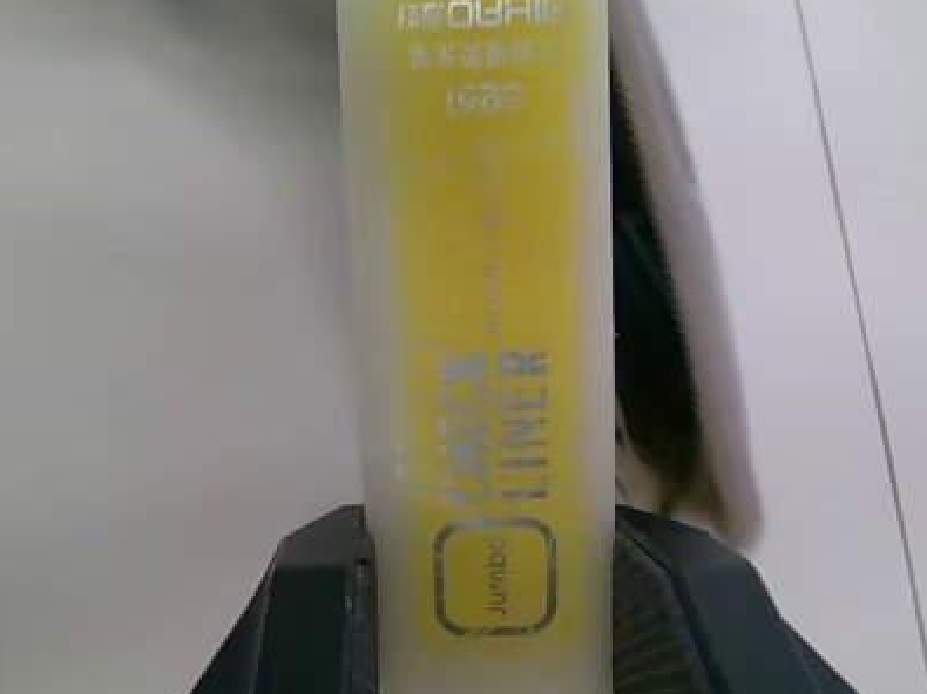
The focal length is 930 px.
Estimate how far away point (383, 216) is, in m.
0.085
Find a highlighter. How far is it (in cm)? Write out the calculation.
Pixel: (472, 19)
Endpoints: (363, 476), (614, 468)
Size in pixels = sqrt((614 - 363)^2 + (476 - 468)^2) = 251 px
True size ≈ 2.4 cm
Distance = focal length * true size / size in pixels = 930 * 2.4 / 251 = 8.9 cm
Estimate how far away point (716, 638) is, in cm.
6.8
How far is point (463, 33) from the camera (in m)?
0.083
